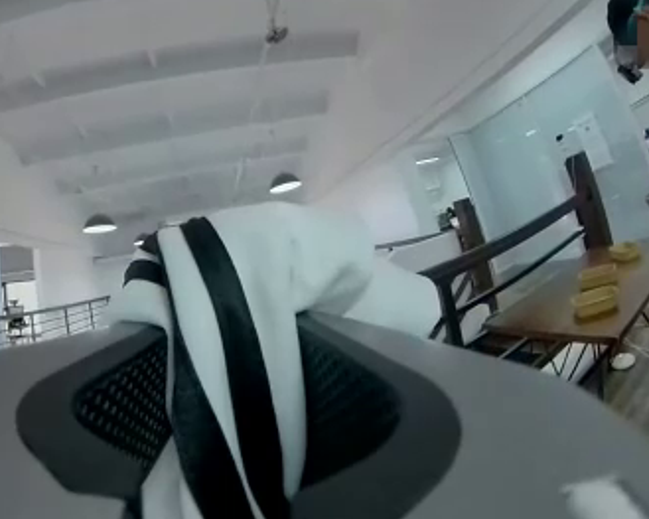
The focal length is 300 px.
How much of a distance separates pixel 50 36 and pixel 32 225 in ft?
11.643

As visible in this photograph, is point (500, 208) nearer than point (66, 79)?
No

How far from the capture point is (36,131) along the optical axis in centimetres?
260.4

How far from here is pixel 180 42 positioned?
2319 mm

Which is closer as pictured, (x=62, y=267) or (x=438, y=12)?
(x=438, y=12)

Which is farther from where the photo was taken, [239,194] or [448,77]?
[239,194]

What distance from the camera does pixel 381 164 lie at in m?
4.469

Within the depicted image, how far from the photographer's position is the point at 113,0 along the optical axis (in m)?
1.458

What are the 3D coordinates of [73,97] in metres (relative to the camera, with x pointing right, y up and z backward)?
(-2.965, 1.793, -2.367)

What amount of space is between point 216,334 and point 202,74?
3864 mm

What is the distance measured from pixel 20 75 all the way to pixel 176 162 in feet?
10.030

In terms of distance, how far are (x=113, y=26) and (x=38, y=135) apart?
2365 millimetres

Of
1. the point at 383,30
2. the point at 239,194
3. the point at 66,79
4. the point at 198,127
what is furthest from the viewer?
the point at 239,194

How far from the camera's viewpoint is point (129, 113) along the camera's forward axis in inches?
122.36

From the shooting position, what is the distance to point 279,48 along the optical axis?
9.679ft

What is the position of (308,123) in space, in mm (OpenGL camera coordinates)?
(-208, 2369, -4907)

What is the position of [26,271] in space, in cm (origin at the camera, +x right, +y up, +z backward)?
(-549.8, -65.9, -405.3)

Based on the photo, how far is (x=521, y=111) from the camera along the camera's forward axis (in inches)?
139.01

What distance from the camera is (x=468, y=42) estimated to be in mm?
2254

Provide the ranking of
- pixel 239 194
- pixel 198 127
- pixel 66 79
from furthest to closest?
pixel 239 194, pixel 198 127, pixel 66 79

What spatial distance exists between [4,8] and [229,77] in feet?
8.789

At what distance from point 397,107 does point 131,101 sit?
349.7cm

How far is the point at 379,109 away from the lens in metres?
3.751
